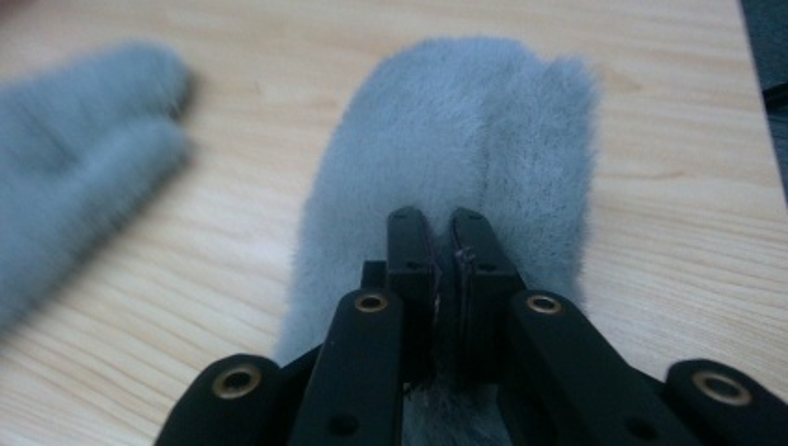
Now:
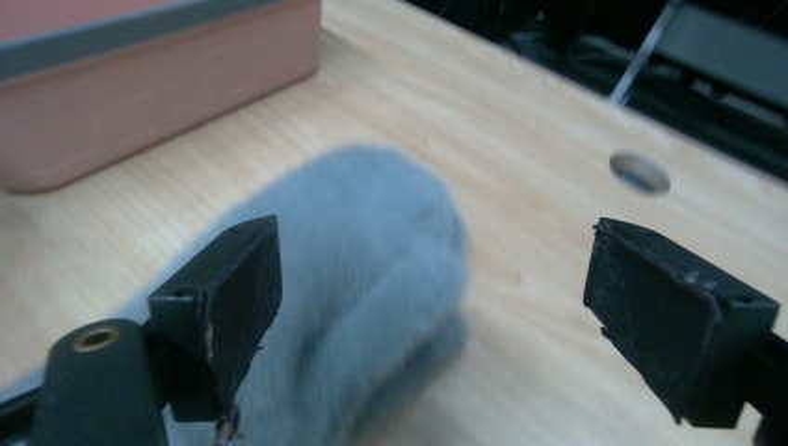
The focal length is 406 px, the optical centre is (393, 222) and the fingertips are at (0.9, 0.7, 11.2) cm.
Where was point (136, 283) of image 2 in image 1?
out of view
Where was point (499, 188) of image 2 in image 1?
[239, 27]
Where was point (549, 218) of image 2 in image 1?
[292, 34]
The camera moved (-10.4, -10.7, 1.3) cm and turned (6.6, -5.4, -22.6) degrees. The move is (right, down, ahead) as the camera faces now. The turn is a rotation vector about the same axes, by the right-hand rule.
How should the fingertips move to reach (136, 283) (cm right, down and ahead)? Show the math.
In image 1: out of view, so can't triangulate
Estimated depth: about 21.1 cm
Right of the camera = (x - centre x) * depth / focal length = (136 - 393) * 21.1 / 406 = -13.4 cm
Down from the camera = (y - centre y) * depth / focal length = (283 - 222) * 21.1 / 406 = 3.2 cm
From the fingertips = (right, down, depth) - fingertips = (-13.4, 3.2, 21.1) - (0.9, 0.7, 11.2) = (-14.3, 2.5, 9.9) cm
Would closing now pinch that exact spot? no
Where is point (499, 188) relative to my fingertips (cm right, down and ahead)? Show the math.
In image 1: (239, 27)
Lens distortion: small
Corrected for the turn = (239, 27) rotated by (-6.6, 5.4, 22.6) degrees = (358, 51)
Parallax in x = 358 - 499 = -141 px
Pixels from centre = 358 - 393 = -35 px
Depth = (focal length * move right - pixels from centre * move ahead) / parallax = (406 * (-10.4) - (-35) * 1.3) / (-141) = (-4222.4 - (-45.5)) / (-141) = -4176.9 / (-141) = 29.6 cm
Right of the camera = (x - centre x) * depth / focal length = (499 - 393) * 29.6 / 406 = 7.7 cm
Down from the camera = (y - centre y) * depth / focal length = (188 - 222) * 29.6 / 406 = -2.5 cm
From the fingertips = (right, down, depth) - fingertips = (7.7, -2.5, 29.6) - (0.9, 0.7, 11.2) = (6.8, -3.2, 18.4) cm
Would closing now pinch that exact spot? no
